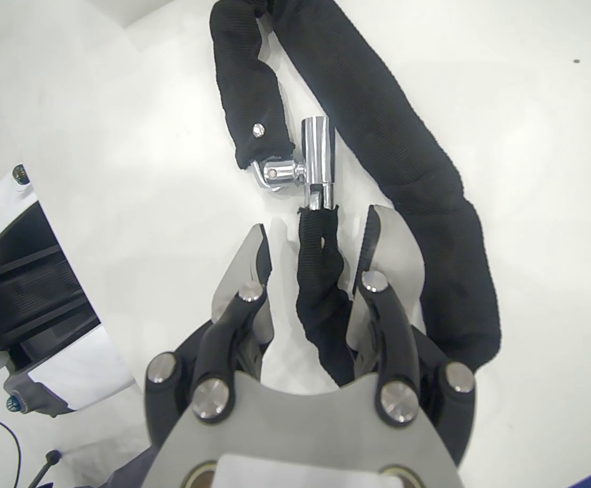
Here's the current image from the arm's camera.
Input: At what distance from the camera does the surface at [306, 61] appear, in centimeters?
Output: 12.7 cm
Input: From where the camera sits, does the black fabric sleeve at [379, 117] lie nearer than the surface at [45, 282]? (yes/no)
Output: Yes
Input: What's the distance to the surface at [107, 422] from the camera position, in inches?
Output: 42.6 in
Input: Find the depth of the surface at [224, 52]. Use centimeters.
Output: 12.6 cm
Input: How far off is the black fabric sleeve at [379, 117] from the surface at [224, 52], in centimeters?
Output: 9.0 cm
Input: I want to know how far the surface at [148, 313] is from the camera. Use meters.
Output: 0.168 m
